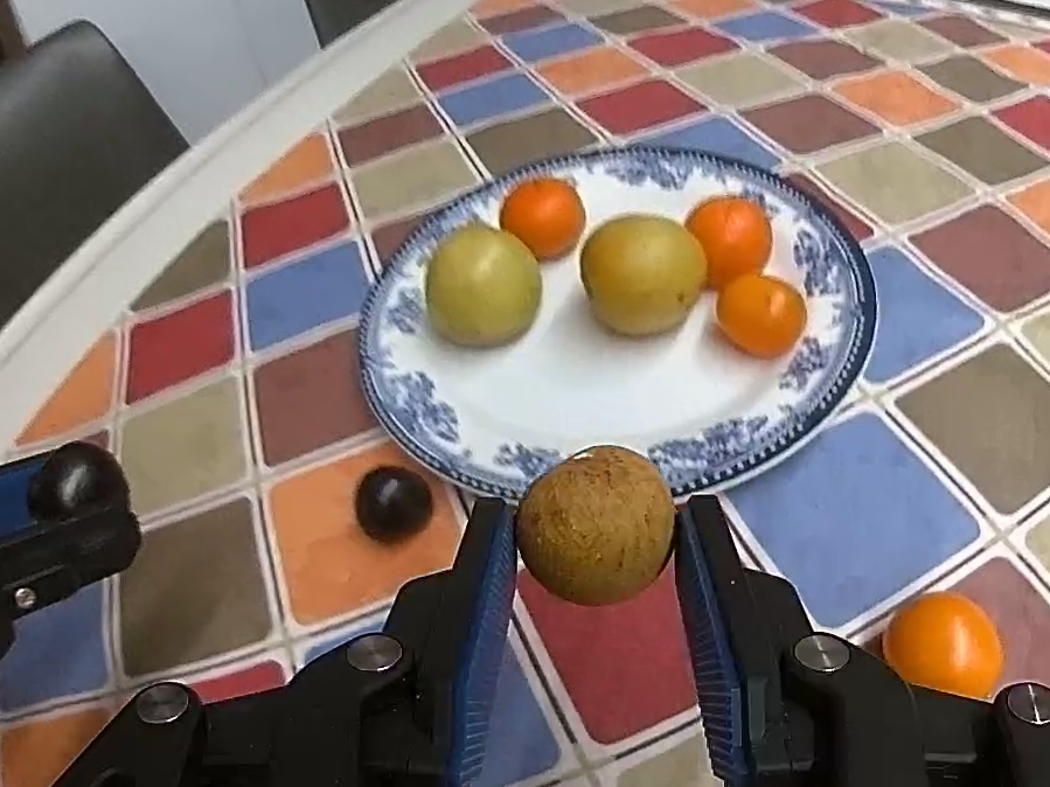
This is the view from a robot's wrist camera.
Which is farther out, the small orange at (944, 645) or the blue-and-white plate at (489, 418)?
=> The blue-and-white plate
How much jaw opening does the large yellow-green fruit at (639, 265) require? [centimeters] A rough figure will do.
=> 5 centimeters
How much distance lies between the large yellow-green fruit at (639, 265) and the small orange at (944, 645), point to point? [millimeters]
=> 168 millimeters
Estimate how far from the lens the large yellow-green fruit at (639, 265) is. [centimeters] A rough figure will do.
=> 27 centimeters
